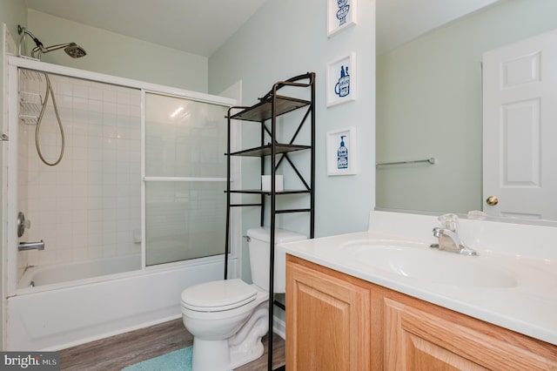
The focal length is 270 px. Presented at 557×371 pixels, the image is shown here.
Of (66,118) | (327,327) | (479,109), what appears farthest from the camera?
(66,118)

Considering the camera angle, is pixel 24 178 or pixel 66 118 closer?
pixel 24 178

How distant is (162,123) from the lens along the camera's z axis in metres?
2.23

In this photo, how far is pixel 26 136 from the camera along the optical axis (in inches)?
82.2

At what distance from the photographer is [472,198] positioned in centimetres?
106

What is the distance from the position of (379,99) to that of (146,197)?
6.02ft

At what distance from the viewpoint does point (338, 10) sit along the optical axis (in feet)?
4.92

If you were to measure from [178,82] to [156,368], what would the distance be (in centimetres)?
271

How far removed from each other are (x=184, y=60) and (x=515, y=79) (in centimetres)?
304

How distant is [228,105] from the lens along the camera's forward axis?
249 centimetres

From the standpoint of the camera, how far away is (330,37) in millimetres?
1567

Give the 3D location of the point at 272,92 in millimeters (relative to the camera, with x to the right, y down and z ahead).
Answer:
(-32, -516, 1500)

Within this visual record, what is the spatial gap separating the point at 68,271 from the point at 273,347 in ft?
6.54

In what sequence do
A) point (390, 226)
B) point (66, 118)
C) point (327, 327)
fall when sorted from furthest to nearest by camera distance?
point (66, 118) > point (390, 226) > point (327, 327)

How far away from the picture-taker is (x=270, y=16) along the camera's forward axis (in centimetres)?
210

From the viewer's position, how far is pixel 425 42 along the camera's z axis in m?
1.22

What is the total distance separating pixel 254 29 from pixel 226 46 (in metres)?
0.60

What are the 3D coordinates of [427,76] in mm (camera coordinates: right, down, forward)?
(668, -489, 1204)

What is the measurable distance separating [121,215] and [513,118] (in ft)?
9.82

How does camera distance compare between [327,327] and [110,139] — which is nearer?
[327,327]

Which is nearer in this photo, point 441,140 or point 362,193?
point 441,140

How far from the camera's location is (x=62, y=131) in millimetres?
2342

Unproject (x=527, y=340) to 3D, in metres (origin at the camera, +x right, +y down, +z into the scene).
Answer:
(0.45, 0.28, 0.48)
